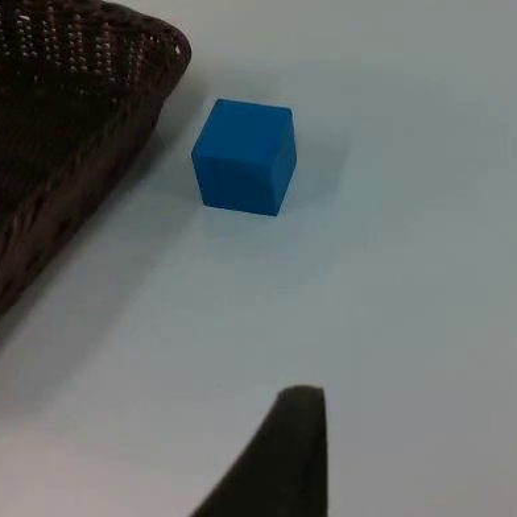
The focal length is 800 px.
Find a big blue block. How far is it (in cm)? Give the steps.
Pixel: (244, 157)
Endpoints: (236, 210), (251, 103)
Size in the image = √((251 - 236)² + (210 - 103)²) = 108 px
Real size ≈ 6.8 cm
Depth = focal length × real size / size in the image = 800 × 6.8 / 108 = 50.4 cm
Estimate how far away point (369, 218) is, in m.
0.504
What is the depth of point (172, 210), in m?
0.511
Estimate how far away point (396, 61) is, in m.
0.605
